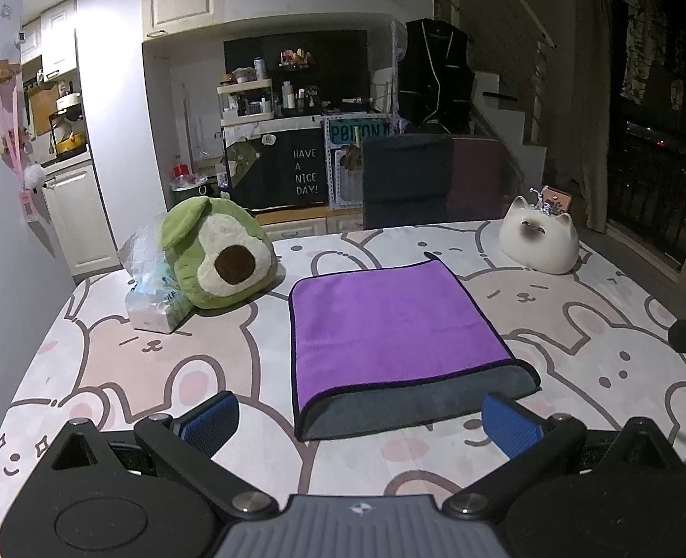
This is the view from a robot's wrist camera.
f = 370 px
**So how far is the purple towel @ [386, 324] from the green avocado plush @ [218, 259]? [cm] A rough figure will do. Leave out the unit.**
28

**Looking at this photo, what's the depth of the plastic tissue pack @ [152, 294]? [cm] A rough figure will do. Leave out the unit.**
51

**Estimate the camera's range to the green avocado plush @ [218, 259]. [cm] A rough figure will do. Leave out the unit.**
56

